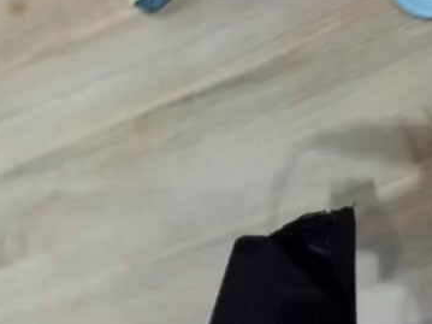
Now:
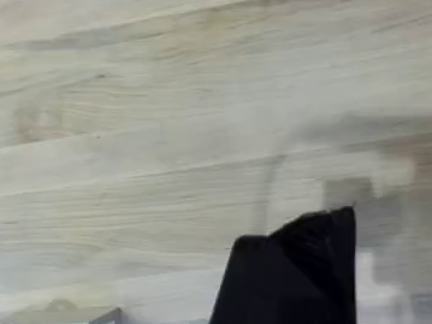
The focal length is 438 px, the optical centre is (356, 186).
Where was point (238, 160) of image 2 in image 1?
[193, 246]
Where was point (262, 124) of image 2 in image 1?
[208, 208]
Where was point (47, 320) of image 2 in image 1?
out of view
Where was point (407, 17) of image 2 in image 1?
[317, 84]
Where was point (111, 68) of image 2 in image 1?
[62, 186]
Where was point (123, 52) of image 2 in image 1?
[70, 169]
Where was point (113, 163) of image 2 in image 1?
[80, 272]
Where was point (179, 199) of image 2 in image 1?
[147, 293]
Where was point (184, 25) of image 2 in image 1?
[120, 134]
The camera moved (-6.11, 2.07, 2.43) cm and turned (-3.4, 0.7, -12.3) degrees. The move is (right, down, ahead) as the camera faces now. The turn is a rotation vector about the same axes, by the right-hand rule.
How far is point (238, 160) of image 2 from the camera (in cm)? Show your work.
In image 1: (193, 246)
Lens distortion: small
Corrected for the turn = (193, 246) rotated by (3.4, -0.7, 12.3) degrees = (181, 184)
Parallax in x = 181 - 238 = -57 px
Pixels from centre = 181 - 356 = -175 px
Depth = (focal length * move right - pixels from centre * move ahead) / parallax = (438 * (-6.11) - (-175) * 2.43) / (-57) = (-2676.18 - (-425.25)) / (-57) = -2250.93 / (-57) = 39.5 cm
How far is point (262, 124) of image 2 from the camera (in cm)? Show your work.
In image 1: (208, 208)
Lens distortion: small
Corrected for the turn = (208, 208) rotated by (3.4, -0.7, 12.3) degrees = (203, 149)
Parallax in x = 203 - 262 = -59 px
Pixels from centre = 203 - 356 = -153 px
Depth = (focal length * move right - pixels from centre * move ahead) / parallax = (438 * (-6.11) - (-153) * 2.43) / (-59) = (-2676.18 - (-371.79)) / (-59) = -2304.39 / (-59) = 39.1 cm
